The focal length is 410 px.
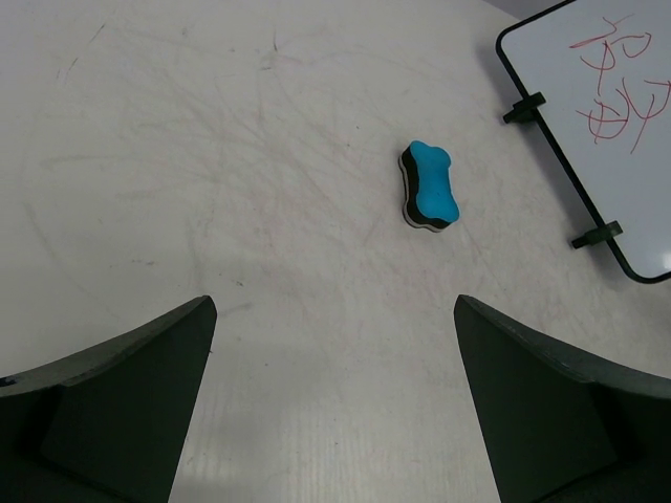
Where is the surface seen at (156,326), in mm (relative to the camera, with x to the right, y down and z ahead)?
(-49, 19, 112)

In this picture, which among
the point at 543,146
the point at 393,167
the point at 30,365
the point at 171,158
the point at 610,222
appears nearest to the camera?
the point at 30,365

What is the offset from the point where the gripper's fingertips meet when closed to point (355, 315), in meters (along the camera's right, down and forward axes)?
(0.013, 0.021, 0.119)

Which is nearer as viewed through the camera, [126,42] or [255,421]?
[255,421]

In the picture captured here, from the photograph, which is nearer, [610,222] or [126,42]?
[126,42]

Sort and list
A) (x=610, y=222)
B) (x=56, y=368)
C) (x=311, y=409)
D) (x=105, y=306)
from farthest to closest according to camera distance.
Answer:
(x=610, y=222)
(x=311, y=409)
(x=105, y=306)
(x=56, y=368)

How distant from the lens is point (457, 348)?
29.2cm

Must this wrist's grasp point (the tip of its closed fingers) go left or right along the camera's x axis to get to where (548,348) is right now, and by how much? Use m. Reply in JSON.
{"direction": "right", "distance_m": 0.051}

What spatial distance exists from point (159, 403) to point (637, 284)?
464 mm

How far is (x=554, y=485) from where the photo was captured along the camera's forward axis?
8.3 centimetres

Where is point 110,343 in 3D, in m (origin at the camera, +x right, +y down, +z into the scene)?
(-0.055, 0.021, 0.099)

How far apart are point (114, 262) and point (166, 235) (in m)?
0.03

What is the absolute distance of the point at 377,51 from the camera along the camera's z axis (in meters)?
0.39

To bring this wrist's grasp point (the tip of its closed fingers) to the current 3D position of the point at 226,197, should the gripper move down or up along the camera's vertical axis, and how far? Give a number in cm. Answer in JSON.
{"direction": "up", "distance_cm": 5.6}

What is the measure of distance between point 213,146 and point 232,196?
0.128 ft

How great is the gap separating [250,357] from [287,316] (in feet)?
0.11

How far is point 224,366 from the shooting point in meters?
0.22

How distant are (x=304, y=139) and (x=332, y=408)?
0.19 meters

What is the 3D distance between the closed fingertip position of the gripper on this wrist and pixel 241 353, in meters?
0.10

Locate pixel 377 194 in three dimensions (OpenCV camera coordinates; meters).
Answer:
(0.031, -0.049, 0.318)

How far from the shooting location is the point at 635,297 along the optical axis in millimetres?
401

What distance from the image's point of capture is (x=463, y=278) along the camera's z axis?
0.32 meters

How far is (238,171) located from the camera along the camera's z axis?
0.28m

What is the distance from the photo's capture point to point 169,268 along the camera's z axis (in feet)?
0.76

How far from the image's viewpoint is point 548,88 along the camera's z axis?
415 mm

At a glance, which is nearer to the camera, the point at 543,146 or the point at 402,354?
the point at 402,354

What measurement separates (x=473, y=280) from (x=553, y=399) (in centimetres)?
24.8
